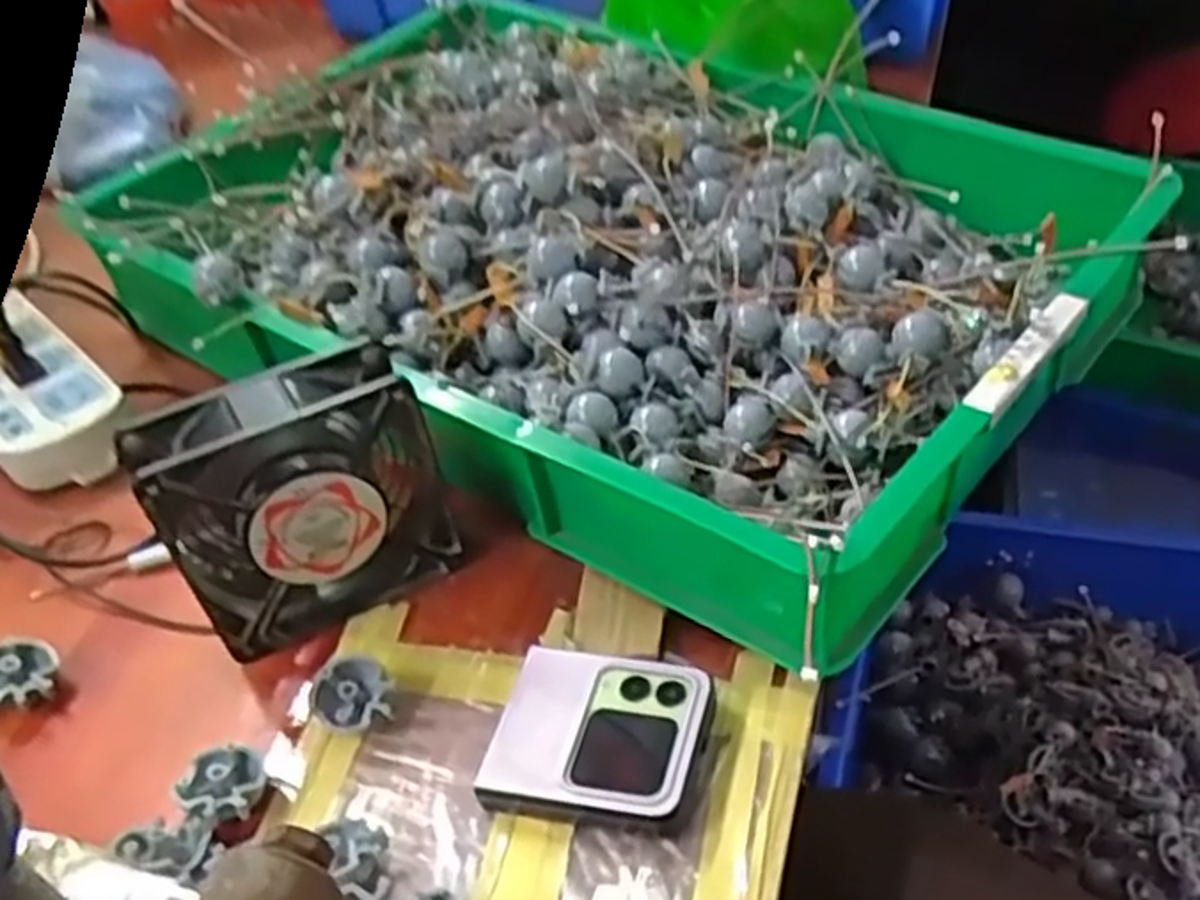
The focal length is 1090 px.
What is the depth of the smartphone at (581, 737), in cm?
46.7
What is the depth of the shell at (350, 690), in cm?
49.0
